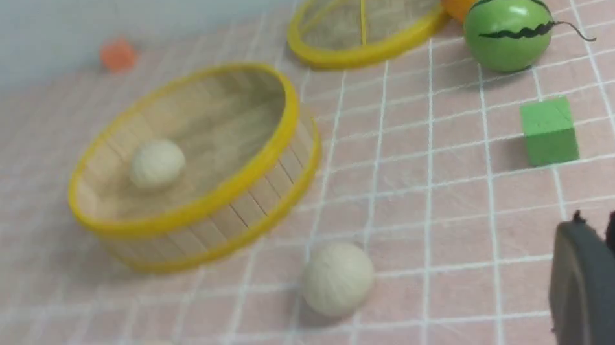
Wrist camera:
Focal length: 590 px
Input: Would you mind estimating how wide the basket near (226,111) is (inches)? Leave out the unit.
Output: 7.9
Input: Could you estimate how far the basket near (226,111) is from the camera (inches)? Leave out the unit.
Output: 24.3
